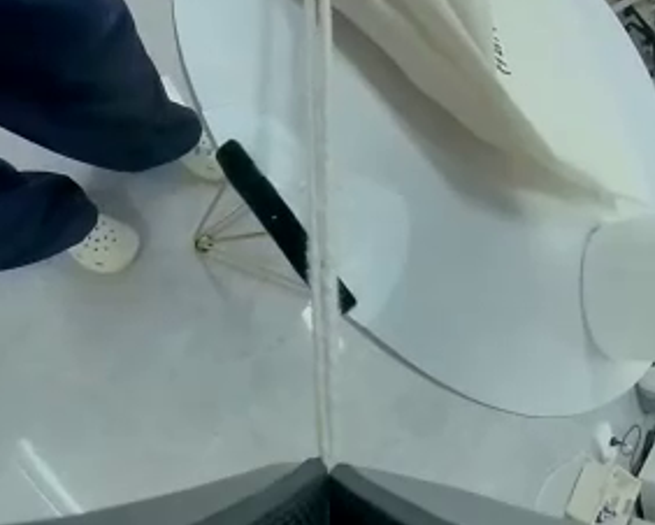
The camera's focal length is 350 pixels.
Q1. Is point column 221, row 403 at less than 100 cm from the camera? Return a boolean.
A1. true

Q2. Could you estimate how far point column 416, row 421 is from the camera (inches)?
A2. 34.6 in

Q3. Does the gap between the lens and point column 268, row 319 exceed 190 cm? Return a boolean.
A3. false

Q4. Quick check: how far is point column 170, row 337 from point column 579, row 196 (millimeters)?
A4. 746 mm

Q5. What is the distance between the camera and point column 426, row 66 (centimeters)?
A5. 14.9 cm

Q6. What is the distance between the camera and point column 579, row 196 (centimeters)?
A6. 18.8 cm

